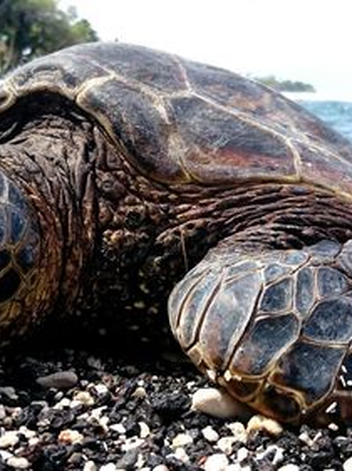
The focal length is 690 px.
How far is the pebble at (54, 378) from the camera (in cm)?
35.3
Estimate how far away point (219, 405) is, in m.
0.31
